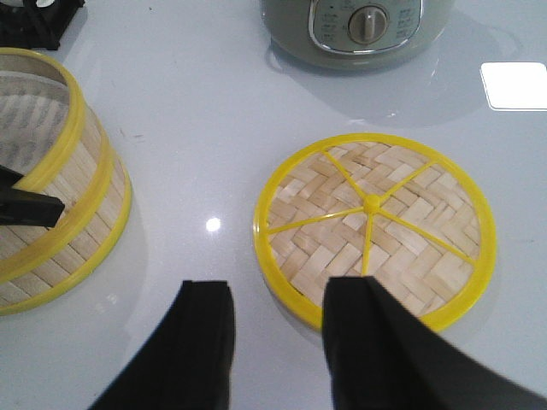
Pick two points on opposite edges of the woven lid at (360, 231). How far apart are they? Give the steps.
Physical span ≈ 21.6 cm
Edge pixels: (255, 230), (494, 233)
Apparent span = √((494 - 255)² + (233 - 230)²) = 239 px
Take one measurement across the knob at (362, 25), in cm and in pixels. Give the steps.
Physical span ≈ 4.0 cm
Edge pixels: (349, 25), (386, 25)
Apparent span = 386 - 349 = 37 px
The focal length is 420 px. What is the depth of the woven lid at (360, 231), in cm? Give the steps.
Distance from the camera = focal length · physical span / apparent span = 420 · 21.6 / 239 = 38.0 cm
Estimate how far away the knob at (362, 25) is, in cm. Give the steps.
Distance from the camera = focal length · physical span / apparent span = 420 · 4.0 / 37 = 45.4 cm
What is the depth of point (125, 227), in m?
0.44
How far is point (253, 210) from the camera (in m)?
0.44
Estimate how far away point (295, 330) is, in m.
0.36
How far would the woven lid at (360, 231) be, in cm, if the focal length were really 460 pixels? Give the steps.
Distance from the camera = focal length · physical span / apparent span = 460 · 21.6 / 239 = 41.6 cm
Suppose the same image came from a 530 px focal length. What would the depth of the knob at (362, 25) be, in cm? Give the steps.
Distance from the camera = focal length · physical span / apparent span = 530 · 4.0 / 37 = 57.3 cm
